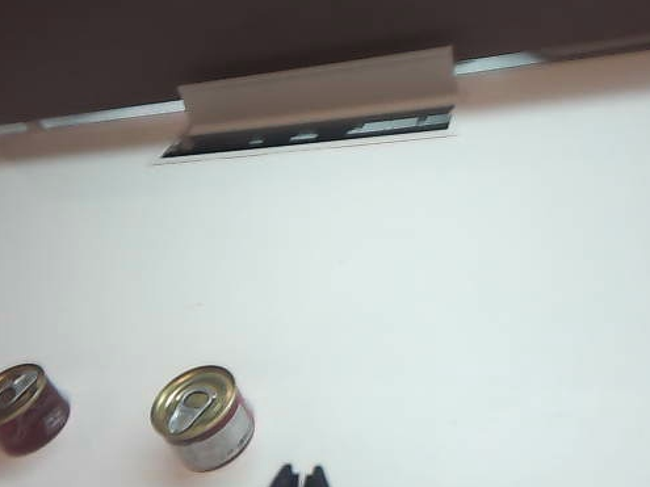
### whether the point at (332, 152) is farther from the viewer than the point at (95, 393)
yes

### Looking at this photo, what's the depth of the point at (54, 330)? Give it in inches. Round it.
21 inches

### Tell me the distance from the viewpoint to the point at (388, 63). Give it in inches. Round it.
28 inches

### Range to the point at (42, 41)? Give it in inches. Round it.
34 inches

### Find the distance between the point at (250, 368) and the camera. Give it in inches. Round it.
17 inches

